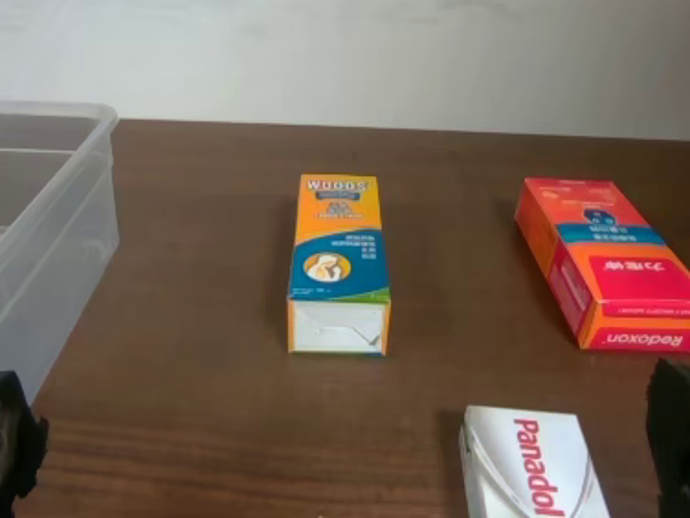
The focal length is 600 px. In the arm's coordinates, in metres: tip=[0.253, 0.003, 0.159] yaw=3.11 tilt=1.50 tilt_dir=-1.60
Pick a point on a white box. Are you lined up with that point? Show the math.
White box: pixel (533, 463)
Where the gripper would land if it went straight down: below the image
Gap right in the image ≈ 0.095 m
Gap up in the image ≈ 0.097 m
Image right, in the arm's axes = (cos(yaw), sin(yaw)) = (cos(3.11), sin(3.11)) = (-1.000, 0.032)
Image up, in the arm's axes = (-sin(yaw), cos(yaw)) = (-0.032, -1.000)
Move = gap right * image right + gap up * image up = 0.095 * (-1.000, 0.032) + 0.097 * (-0.032, -1.000) = (-0.098, -0.094) m
Target = tip + move = (0.253, 0.003) + (-0.098, -0.094) = (0.155, -0.091) m
Length of the move = sqrt((-0.098)^2 + (-0.094)^2) = 0.136 m
Lined up (within 0.02 m)? 0.136 >= 0.02, so no
